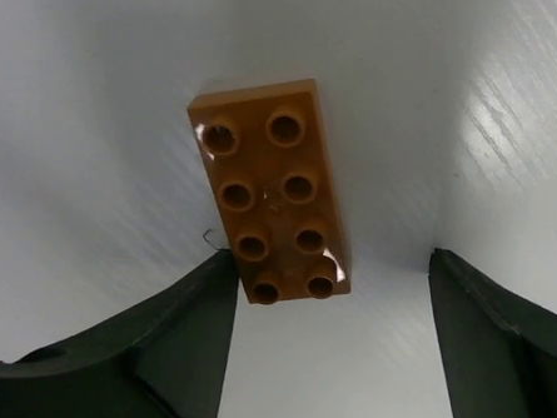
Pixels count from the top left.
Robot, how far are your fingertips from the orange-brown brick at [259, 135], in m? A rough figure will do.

0.05

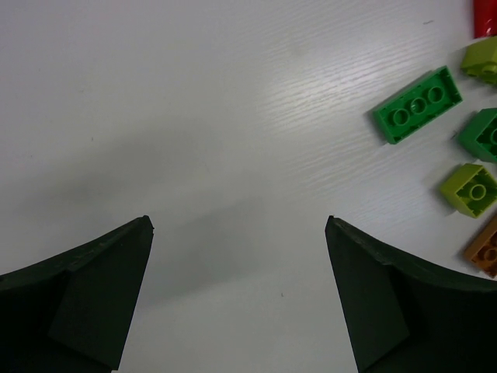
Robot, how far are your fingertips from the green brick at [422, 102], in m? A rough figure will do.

0.19

